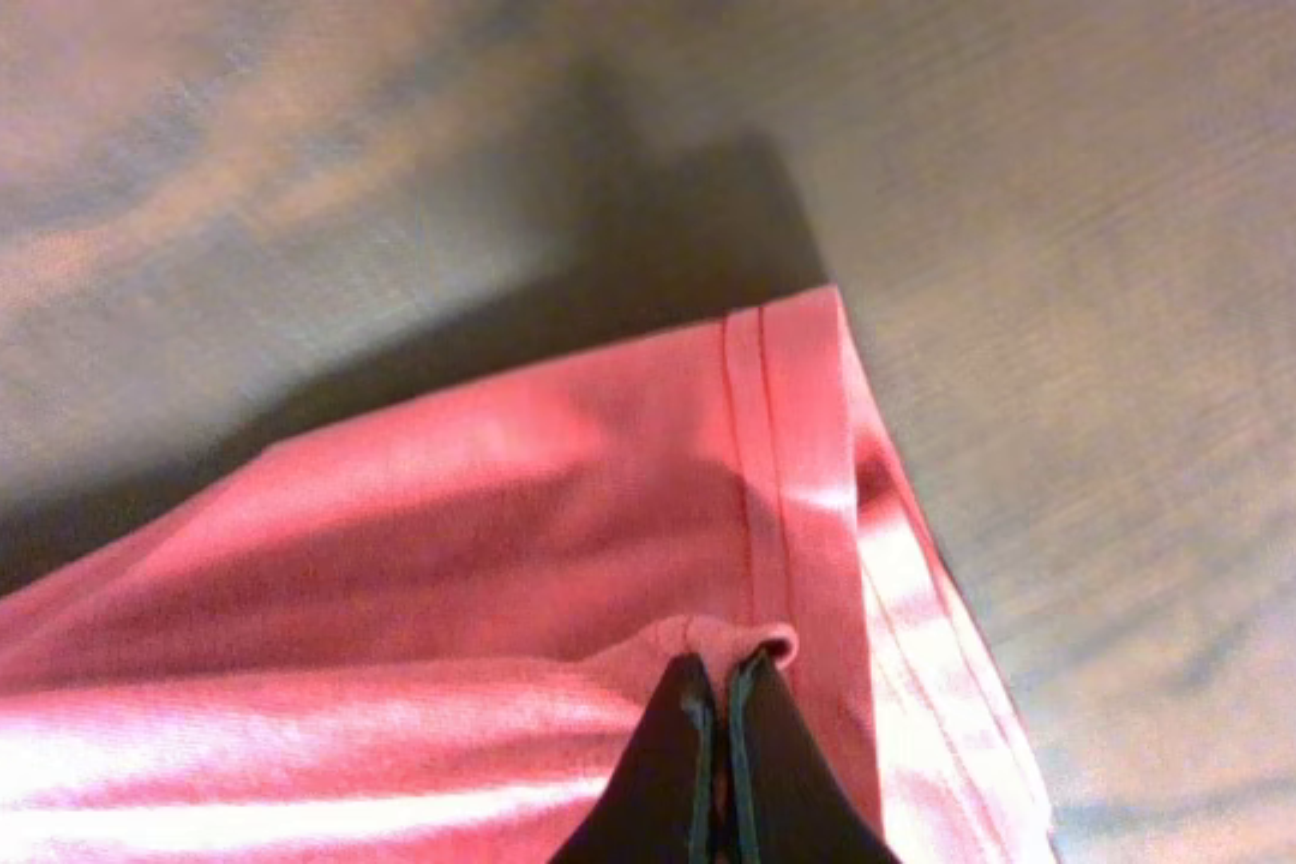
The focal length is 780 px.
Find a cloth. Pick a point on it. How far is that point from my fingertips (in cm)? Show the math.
Where the fingertips would meet: pixel (713, 714), depth ≈ 9.5 cm
Cloth: pixel (330, 675), depth ≈ 16.0 cm
Forward = object depth − fingertip depth = 16.0 − 9.5 = 6.5 cm
Right of the fingertips ≈ -7.9 cm
Down from the fingertips ≈ 1.6 cm
Straight-line distance = √(forward² + right² + down²) = √(6.5² + (-7.9)² + 1.6²) = 10.4 cm
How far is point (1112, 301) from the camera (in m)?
0.17
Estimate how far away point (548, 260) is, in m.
0.15
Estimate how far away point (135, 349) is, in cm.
15.0
